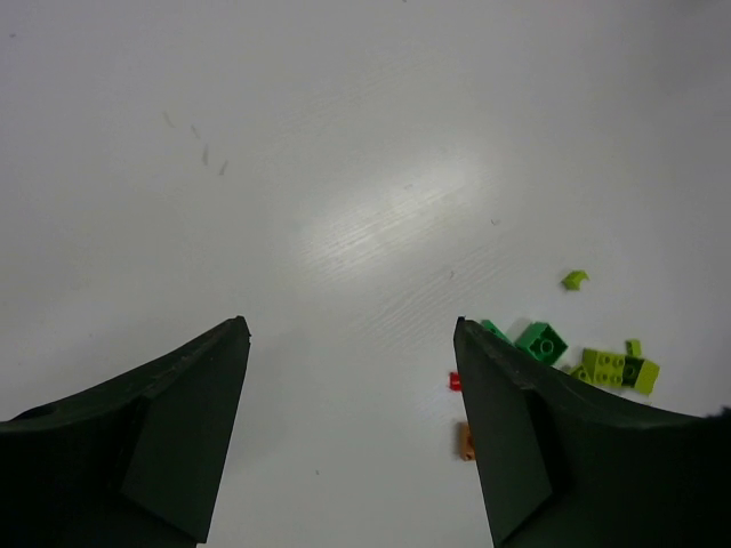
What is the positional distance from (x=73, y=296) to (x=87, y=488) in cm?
32.3

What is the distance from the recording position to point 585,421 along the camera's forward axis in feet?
0.211

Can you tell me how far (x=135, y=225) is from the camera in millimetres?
344

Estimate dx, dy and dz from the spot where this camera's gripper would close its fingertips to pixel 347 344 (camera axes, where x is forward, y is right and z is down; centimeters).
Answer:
(23.0, -1.2, 4.1)

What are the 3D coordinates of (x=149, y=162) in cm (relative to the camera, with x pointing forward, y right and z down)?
(34.8, -17.3, -8.7)

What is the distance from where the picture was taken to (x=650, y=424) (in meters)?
0.060

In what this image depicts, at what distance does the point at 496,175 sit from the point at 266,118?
21.2cm

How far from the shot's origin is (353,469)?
0.376 metres

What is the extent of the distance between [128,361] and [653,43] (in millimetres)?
588

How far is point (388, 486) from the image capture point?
0.383 meters

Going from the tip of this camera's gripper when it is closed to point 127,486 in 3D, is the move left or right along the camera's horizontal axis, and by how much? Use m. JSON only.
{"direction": "left", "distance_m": 0.035}

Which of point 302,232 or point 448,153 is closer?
point 302,232

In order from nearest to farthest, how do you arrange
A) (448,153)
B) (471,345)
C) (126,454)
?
(126,454), (471,345), (448,153)

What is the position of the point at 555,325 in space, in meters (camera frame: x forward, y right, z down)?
(0.427, 0.178, 0.049)

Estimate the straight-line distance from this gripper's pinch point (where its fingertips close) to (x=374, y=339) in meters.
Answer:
0.239

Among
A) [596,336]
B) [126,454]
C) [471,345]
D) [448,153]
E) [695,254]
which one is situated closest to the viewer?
[126,454]

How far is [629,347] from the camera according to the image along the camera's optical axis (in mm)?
444

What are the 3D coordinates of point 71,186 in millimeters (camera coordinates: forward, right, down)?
(334, -225, -66)

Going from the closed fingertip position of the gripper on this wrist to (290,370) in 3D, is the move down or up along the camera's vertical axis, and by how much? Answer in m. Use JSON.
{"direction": "down", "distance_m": 0.060}

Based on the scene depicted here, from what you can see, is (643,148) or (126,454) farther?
(643,148)

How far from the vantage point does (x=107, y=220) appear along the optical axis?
0.339 m

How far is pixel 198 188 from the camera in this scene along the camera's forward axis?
0.355m

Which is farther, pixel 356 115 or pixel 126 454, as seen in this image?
pixel 356 115

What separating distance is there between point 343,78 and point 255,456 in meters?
0.325

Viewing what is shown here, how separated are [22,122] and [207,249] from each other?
16.0cm

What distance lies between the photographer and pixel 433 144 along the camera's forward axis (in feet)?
1.325

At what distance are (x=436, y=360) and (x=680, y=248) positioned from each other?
0.294 metres
